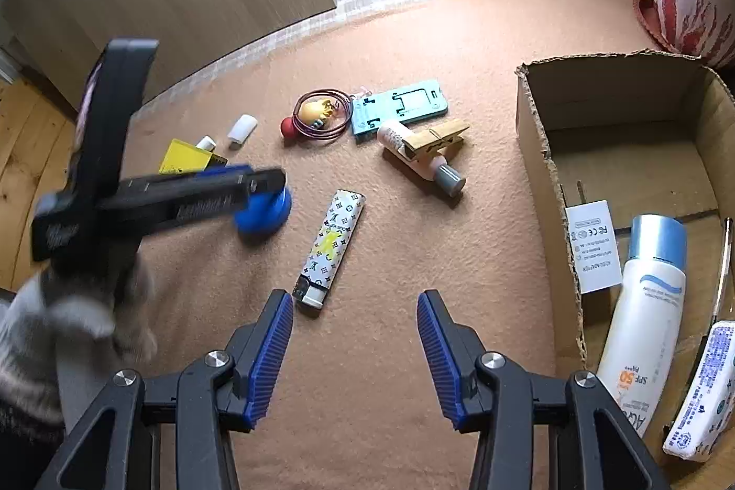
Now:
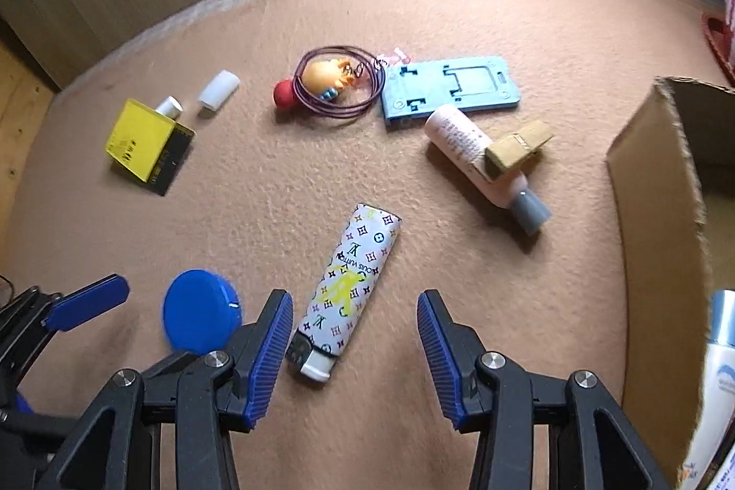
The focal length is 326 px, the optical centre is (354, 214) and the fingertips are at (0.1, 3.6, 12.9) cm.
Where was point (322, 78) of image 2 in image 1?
[311, 113]
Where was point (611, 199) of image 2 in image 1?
[522, 165]
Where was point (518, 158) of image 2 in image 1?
[427, 142]
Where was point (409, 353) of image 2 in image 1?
[376, 285]
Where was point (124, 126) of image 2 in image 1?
[170, 159]
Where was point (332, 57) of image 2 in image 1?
[318, 98]
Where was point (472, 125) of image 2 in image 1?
[406, 129]
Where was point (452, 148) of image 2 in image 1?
[393, 146]
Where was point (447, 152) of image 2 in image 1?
[392, 150]
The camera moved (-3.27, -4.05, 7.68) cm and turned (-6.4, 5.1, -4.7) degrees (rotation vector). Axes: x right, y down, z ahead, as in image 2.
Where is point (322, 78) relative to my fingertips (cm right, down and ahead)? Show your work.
Same point in image 1: (311, 113)
Lens distortion: small
Without the rotation = (311, 113) rotated by (6.4, -5.1, 4.7) degrees = (289, 65)
Shift in x = 289 - 322 = -33 px
Pixels from centre = 289 - 354 = -65 px
Depth = (focal length * move right - pixels from centre * move ahead) / shift = (326 * (-3.27) - (-65) * 7.68) / (-33) = (-1066.02 - (-499.2)) / (-33) = -566.82 / (-33) = 17.2 cm
Right of the camera: about -1.8 cm
Down from the camera: about -7.7 cm
Offset = (right, down, depth) - fingertips = (-1.8, -7.7, 17.2) - (0.1, 3.6, 12.9) = (-1.9, -11.3, 4.3) cm
Is that point where the fingertips would close? no
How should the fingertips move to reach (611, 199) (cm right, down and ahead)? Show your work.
Same point in image 1: (522, 165)
Lens distortion: too large to triangulate
Estimated depth: about 13.1 cm
Right of the camera: about 13.5 cm
Down from the camera: about -0.8 cm
Offset = (right, down, depth) - fingertips = (13.5, -0.8, 13.1) - (0.1, 3.6, 12.9) = (13.4, -4.4, 0.2) cm
Is that point where the fingertips would close? no
